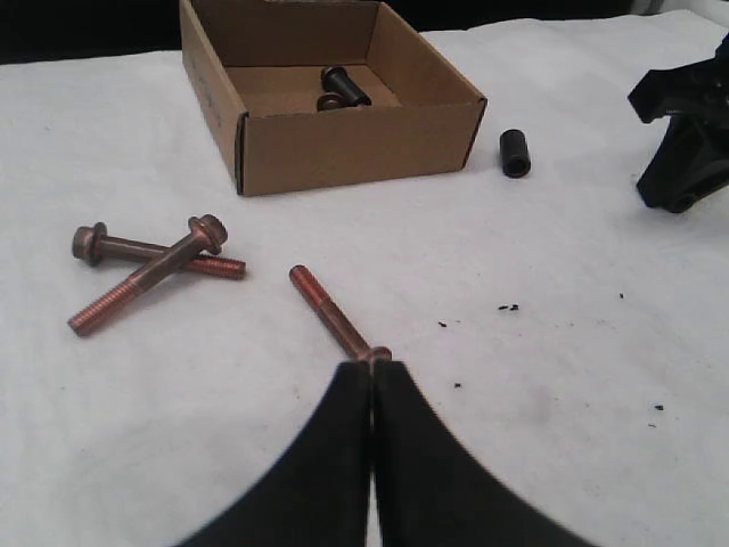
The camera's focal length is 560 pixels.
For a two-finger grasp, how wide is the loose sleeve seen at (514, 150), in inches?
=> That'd be about 0.7 inches.
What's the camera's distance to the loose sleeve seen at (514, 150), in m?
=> Estimated at 0.363 meters.
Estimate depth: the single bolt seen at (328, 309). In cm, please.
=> Roughly 24.6 centimeters from the viewpoint.
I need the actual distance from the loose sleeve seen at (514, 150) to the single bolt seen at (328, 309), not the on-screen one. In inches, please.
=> Roughly 7.3 inches in a straight line.
